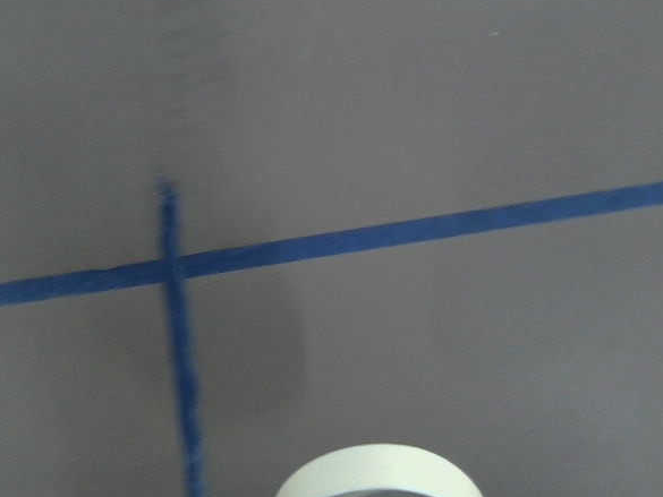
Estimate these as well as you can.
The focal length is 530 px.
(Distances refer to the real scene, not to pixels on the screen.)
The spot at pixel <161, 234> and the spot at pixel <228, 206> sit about 3.0 centimetres from each other.
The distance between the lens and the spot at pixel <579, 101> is 22.3 centimetres.
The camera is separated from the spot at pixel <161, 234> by 22.0 centimetres.
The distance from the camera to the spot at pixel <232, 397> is 23.0 centimetres.
